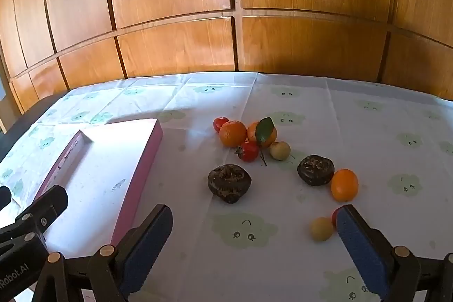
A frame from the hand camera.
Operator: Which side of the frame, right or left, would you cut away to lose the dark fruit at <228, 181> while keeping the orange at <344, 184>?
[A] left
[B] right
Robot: A
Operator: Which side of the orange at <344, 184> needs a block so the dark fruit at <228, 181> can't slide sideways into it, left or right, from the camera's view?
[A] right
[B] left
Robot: B
